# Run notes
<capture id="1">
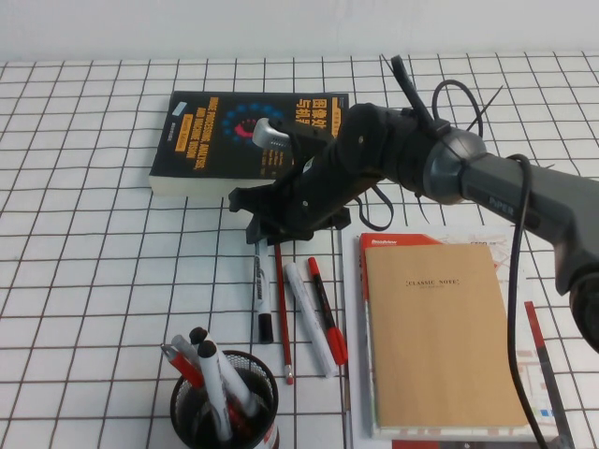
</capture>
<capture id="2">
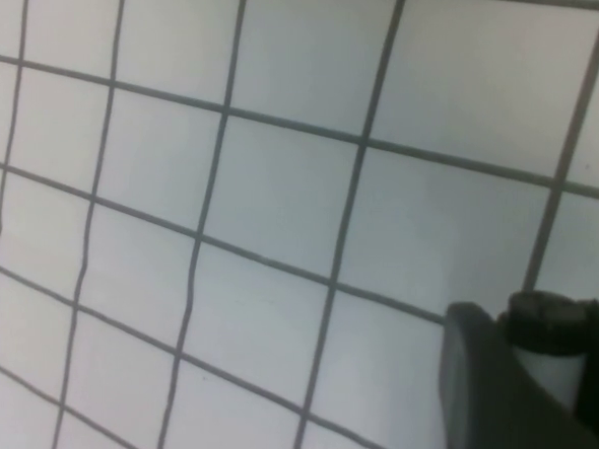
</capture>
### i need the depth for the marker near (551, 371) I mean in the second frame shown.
10.8 centimeters or so.

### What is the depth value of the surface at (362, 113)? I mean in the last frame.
About 16.5 centimeters.

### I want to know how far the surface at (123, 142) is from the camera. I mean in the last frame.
Roughly 21.0 centimeters from the viewpoint.

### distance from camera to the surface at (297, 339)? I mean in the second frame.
Its depth is about 17.9 centimeters.

